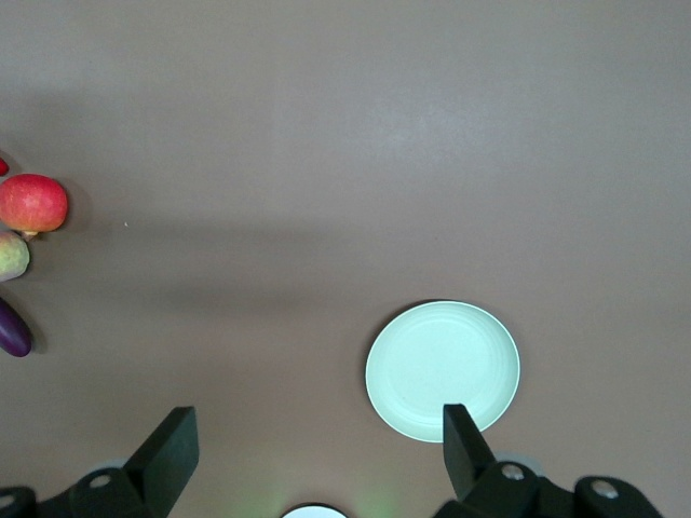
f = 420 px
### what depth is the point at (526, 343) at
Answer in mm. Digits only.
621

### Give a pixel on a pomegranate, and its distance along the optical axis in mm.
(30, 203), 524mm

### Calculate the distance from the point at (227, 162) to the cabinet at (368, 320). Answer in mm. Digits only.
No cabinet in this image.

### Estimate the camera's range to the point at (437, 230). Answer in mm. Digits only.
587

